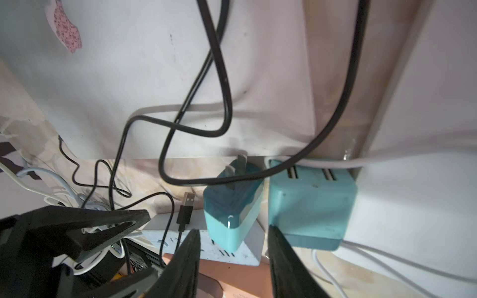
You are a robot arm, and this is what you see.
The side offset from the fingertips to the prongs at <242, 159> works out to 5 millimeters to the right.
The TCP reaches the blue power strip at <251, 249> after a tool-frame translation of 14 millimeters to the right, 47 millimeters down and 25 millimeters forward.
